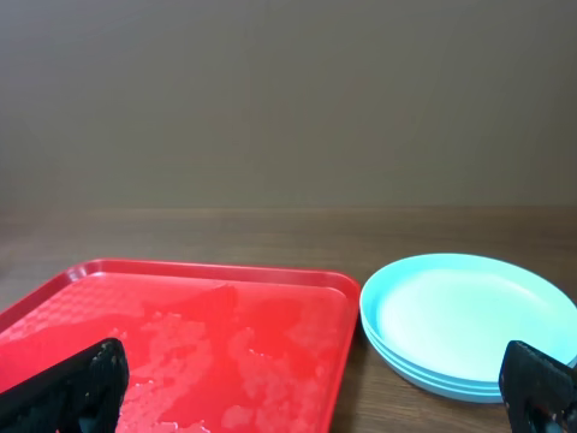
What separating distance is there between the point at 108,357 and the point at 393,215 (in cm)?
53.7

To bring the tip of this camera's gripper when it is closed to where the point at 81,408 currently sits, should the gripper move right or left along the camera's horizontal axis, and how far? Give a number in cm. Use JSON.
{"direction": "left", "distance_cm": 4.7}

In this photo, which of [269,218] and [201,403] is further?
[269,218]

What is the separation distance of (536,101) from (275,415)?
49.3cm

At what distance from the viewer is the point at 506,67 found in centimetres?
48.5

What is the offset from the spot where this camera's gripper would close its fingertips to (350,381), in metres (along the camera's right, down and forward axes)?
(0.046, 0.103, 0.226)

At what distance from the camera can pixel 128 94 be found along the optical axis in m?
0.68

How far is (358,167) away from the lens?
605mm

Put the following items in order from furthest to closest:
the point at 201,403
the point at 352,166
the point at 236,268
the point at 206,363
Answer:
the point at 352,166 → the point at 236,268 → the point at 206,363 → the point at 201,403

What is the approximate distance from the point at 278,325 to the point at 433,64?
39.2cm

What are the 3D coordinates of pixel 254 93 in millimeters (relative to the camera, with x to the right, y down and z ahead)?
(-51, -190, 605)

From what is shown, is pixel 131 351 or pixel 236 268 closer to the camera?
pixel 131 351

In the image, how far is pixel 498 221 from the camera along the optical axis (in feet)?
1.72

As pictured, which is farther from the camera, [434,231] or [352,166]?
[352,166]

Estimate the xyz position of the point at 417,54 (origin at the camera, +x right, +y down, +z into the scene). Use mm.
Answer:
(174, -217, 511)

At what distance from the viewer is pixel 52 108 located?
73.9 centimetres

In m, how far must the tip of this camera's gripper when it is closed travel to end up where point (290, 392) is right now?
0.25

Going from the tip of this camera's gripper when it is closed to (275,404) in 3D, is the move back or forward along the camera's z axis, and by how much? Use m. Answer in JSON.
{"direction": "forward", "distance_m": 0.214}

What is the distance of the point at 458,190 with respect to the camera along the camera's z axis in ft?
1.88

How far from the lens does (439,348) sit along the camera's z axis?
1.091 ft

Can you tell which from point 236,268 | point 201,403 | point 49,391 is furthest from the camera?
point 236,268

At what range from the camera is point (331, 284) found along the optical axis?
43.9 centimetres

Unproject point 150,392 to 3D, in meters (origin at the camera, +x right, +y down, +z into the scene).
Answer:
(-0.117, 0.151, 0.340)

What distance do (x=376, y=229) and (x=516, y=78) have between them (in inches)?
10.61

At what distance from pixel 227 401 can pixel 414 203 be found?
1.351 feet

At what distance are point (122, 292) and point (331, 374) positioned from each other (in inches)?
11.69

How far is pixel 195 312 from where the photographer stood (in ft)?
1.43
